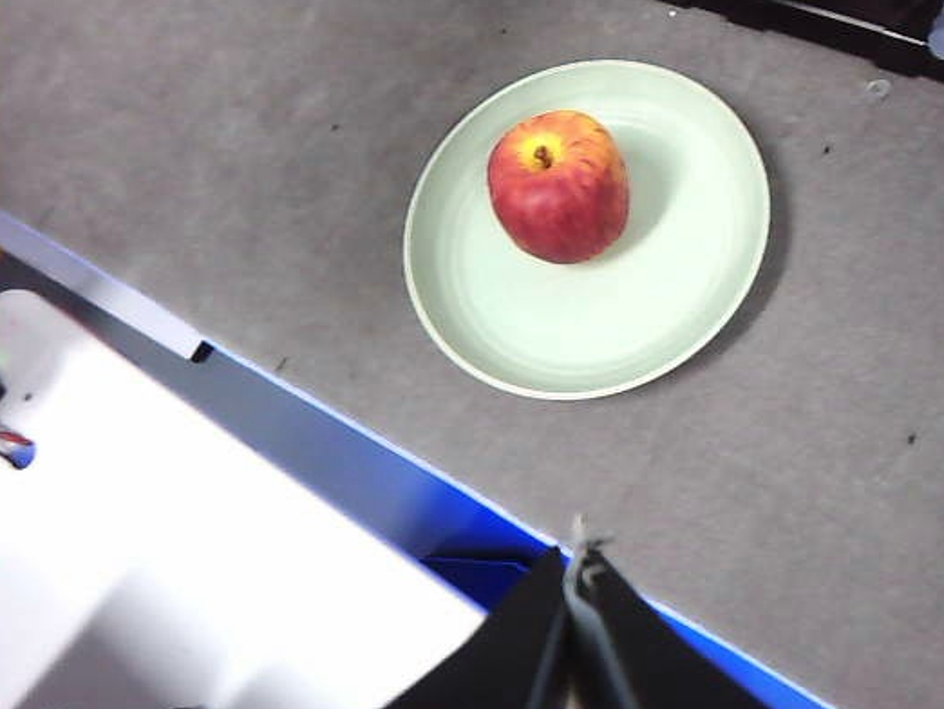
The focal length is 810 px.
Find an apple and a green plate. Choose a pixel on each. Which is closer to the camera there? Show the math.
Apple: pixel (557, 181), depth ≈ 39.5 cm
Green plate: pixel (543, 330), depth ≈ 44.5 cm
Compare the depths: 39.5 < 44.5
Answer: apple
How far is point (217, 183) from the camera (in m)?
0.527
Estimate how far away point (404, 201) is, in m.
0.496
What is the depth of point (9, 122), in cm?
58.3
